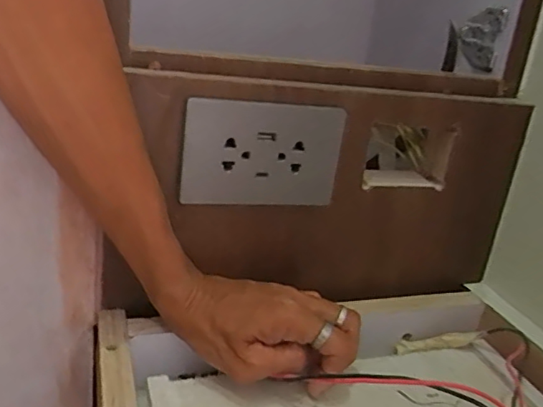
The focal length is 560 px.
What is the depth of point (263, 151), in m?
0.403
